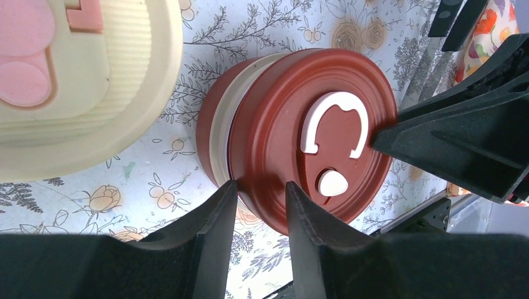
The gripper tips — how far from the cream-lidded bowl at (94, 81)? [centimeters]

9.2 centimetres.

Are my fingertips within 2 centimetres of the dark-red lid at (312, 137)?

No.

